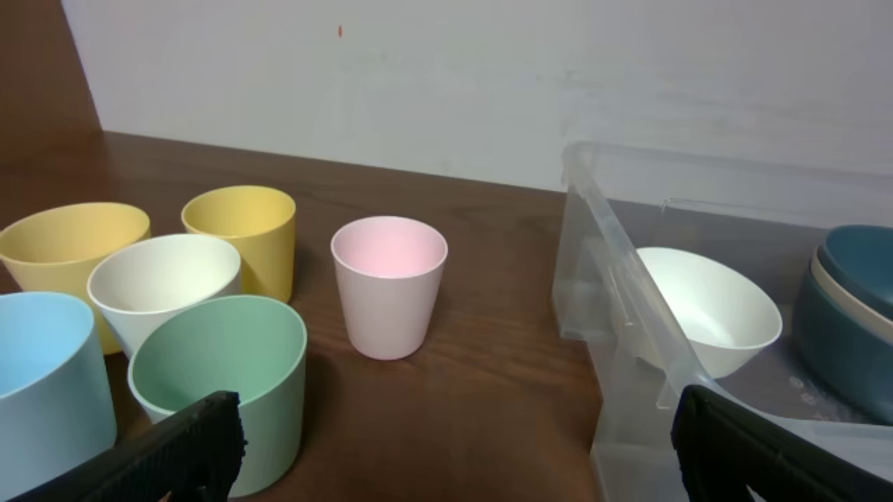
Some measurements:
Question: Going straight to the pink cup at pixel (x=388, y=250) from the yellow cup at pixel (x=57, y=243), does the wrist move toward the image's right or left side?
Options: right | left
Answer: right

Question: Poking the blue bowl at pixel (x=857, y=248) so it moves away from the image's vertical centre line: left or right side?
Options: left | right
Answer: left

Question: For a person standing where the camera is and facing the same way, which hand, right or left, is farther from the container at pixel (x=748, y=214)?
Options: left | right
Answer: left

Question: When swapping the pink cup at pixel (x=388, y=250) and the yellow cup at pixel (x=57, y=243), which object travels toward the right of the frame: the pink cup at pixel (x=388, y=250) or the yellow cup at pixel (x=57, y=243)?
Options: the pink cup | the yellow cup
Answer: the yellow cup

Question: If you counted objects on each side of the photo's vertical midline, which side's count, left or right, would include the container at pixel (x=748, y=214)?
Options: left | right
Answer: right

